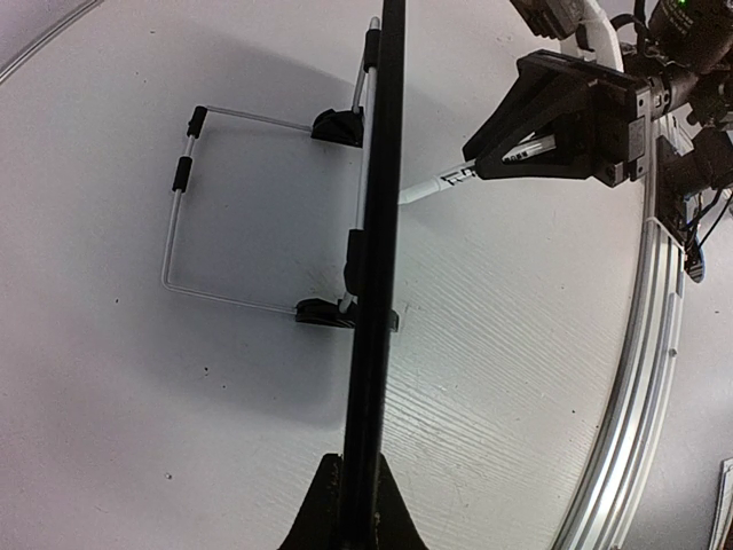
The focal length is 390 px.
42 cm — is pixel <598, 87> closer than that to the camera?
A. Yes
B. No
A.

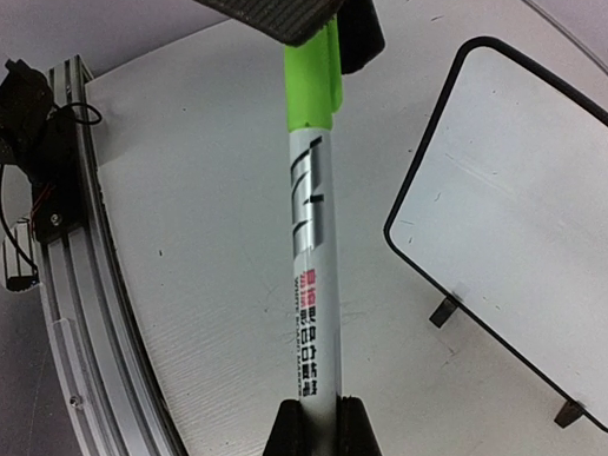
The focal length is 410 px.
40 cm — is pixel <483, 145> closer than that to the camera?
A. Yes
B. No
A.

